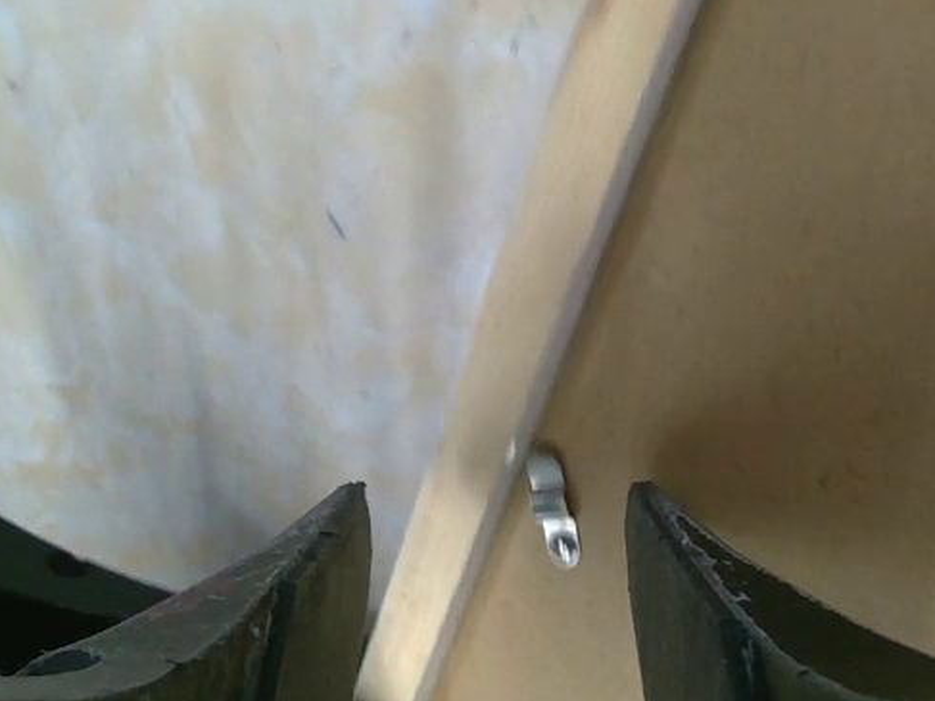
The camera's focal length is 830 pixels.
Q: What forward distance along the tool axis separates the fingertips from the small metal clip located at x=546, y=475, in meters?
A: 0.011
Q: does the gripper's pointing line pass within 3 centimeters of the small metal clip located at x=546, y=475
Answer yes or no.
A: Yes
